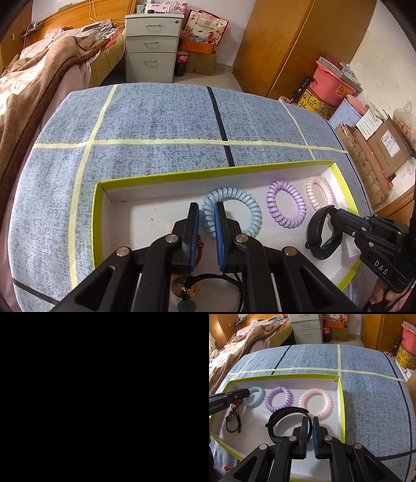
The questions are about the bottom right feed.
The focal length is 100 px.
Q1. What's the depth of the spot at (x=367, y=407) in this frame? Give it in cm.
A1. Approximately 14.0 cm

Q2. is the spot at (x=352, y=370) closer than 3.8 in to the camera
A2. No

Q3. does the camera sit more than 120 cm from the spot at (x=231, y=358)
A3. No

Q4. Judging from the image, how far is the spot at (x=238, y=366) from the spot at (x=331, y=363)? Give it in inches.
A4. Approximately 13.7 in

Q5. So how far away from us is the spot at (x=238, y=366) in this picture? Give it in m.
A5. Approximately 0.276 m

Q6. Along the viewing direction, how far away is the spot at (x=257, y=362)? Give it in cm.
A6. Approximately 26.0 cm

